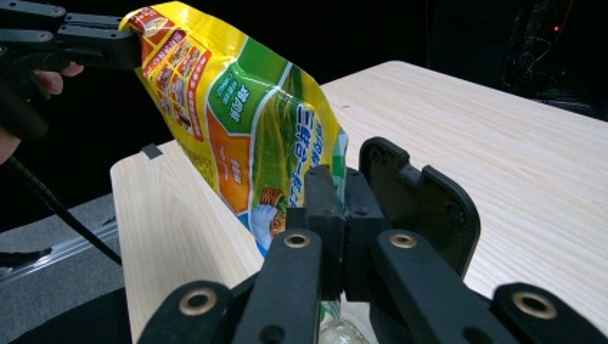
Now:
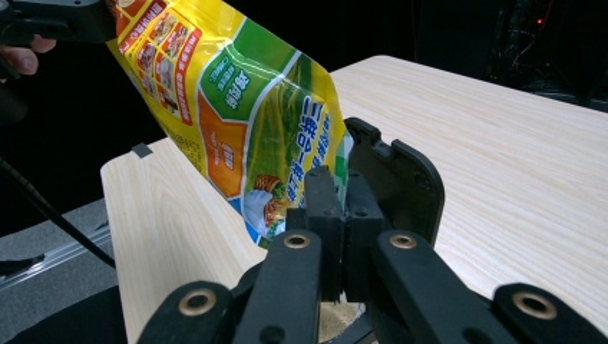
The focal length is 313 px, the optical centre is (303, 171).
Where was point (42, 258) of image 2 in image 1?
[49, 251]
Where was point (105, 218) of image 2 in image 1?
[112, 214]
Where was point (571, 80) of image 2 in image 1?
[587, 90]
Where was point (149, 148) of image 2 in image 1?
[159, 149]
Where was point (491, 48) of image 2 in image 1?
[505, 54]
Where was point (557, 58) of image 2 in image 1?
[573, 66]
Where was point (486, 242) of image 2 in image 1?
[505, 263]
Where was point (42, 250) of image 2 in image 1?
[49, 243]
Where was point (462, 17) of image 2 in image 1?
[477, 23]
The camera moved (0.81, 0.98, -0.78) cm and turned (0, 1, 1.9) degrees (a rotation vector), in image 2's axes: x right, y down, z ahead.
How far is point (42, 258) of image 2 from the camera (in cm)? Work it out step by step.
Match in image 1: (49, 251)
Lens distortion: small
Corrected for the turn = (49, 251) rotated by (0, -1, -1.9) degrees = (43, 261)
Parallax in y = 261 - 258 = 3 px, too small to triangulate
Estimated depth ≈ 119.5 cm
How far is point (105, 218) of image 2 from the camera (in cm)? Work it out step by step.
Match in image 1: (112, 214)
Lens distortion: small
Corrected for the turn = (112, 214) rotated by (0, -1, -1.9) degrees = (106, 221)
Parallax in y = 221 - 218 = 3 px, too small to triangulate
Estimated depth ≈ 130.9 cm
